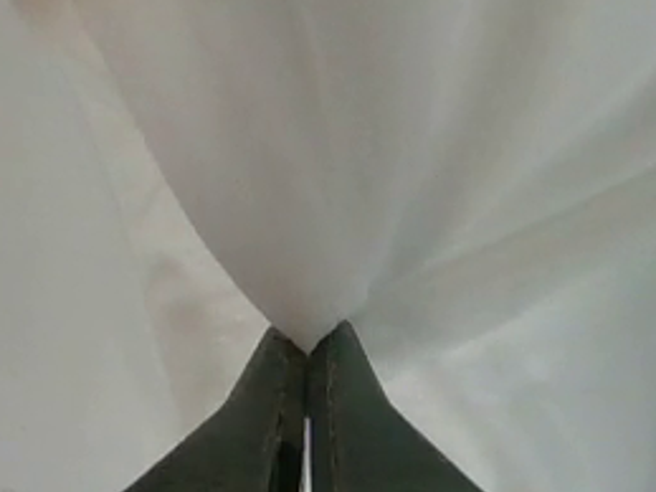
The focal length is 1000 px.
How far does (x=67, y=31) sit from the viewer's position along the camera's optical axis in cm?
16.9

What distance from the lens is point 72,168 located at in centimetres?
18.2

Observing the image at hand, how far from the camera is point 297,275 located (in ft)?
0.499

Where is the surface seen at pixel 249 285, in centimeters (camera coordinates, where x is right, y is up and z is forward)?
(-1.3, -0.6, 15.9)

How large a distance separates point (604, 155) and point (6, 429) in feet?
0.457

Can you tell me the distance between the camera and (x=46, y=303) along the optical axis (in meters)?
0.197

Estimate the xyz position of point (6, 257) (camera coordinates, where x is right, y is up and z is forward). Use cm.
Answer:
(-6.3, -0.2, 19.4)

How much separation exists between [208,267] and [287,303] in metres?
0.037

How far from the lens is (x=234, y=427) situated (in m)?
0.101

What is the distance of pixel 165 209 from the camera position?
0.595 ft

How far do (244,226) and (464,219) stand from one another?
0.113 feet

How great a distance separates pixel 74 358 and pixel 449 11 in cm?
10.8

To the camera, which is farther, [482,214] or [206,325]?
[206,325]

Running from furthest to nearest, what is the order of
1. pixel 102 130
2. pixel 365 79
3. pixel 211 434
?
pixel 102 130 > pixel 365 79 > pixel 211 434

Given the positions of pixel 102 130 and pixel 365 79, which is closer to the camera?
pixel 365 79

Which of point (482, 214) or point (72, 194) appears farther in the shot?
point (72, 194)

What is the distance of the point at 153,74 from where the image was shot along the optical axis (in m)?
0.153

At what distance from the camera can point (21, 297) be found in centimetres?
19.8

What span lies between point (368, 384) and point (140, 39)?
2.67 inches

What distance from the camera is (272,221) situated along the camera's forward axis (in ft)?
0.505

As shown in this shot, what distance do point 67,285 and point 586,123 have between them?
0.342ft

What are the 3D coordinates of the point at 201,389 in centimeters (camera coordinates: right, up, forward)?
(-2.5, -2.8, 19.8)

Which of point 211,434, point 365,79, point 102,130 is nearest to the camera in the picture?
point 211,434
